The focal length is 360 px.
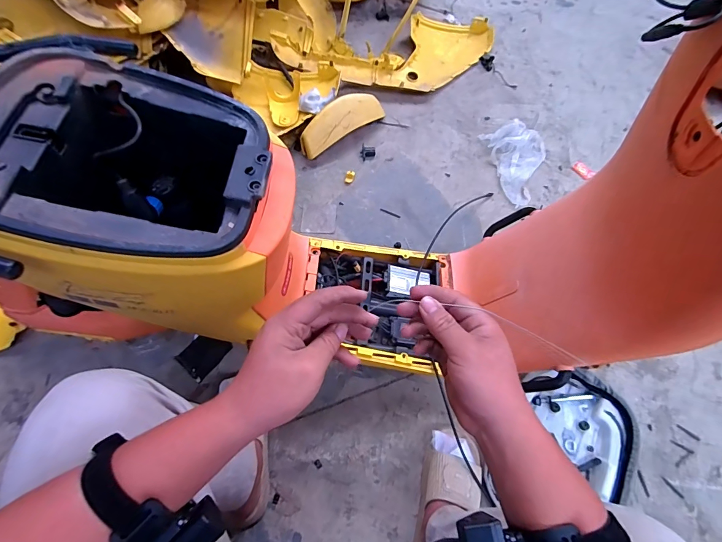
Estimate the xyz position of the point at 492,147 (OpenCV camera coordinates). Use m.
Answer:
(0.416, -0.392, 1.144)

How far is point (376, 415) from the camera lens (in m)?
0.821

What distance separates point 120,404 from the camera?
1.144 ft

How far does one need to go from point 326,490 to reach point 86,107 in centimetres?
76.6

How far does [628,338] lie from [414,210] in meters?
0.676

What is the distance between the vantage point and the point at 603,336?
1.673 ft

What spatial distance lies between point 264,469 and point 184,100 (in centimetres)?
68.1

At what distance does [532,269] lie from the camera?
638 mm

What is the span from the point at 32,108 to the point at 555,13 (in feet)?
6.051

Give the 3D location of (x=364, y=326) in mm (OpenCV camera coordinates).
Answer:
(4, 52, 341)

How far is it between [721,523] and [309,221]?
1.123 metres

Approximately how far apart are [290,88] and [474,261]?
827 mm

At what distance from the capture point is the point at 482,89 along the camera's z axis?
129.4 centimetres

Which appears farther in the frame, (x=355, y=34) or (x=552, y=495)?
(x=355, y=34)

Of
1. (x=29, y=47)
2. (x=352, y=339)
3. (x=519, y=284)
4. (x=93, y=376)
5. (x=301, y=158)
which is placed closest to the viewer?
(x=93, y=376)

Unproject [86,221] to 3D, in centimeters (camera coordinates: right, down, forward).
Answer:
(-28.8, -5.2, 38.0)

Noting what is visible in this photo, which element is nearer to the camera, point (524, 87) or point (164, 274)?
point (164, 274)

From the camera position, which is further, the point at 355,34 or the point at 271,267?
the point at 355,34

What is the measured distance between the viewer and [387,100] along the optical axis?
1.248m

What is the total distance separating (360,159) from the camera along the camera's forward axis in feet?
3.720

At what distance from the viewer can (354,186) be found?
3.603 ft

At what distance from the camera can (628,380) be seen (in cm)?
87.0

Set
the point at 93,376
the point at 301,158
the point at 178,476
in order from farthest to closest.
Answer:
1. the point at 301,158
2. the point at 93,376
3. the point at 178,476
